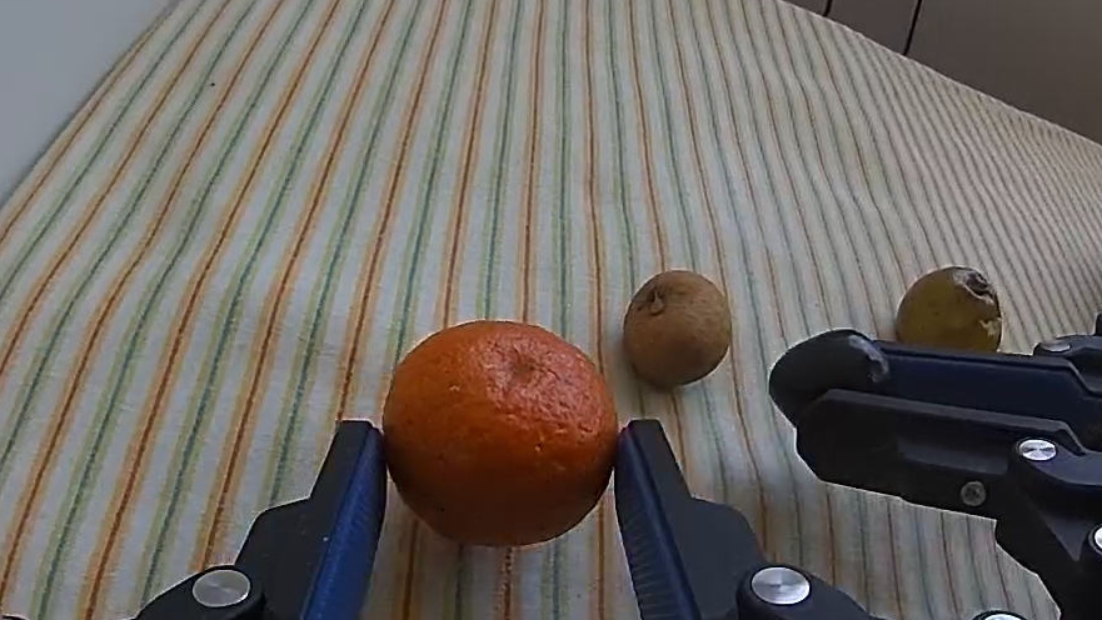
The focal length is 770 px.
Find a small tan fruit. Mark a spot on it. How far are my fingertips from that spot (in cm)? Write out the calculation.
Where the fingertips would meet: at (500, 444), depth ≈ 13.1 cm
Small tan fruit: at (678, 318), depth ≈ 16.5 cm
Ahead = object depth - fingertip depth = 16.5 - 13.1 = 3.4 cm
Right of the fingertips ≈ 3.9 cm
Down from the fingertips ≈ -1.9 cm
Total distance = sqrt(ahead^2 + right^2 + down^2) = sqrt(3.4^2 + 3.9^2 + (-1.9)^2) = 5.5 cm
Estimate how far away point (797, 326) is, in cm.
20.4
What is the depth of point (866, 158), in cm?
27.4
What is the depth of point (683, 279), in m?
0.175
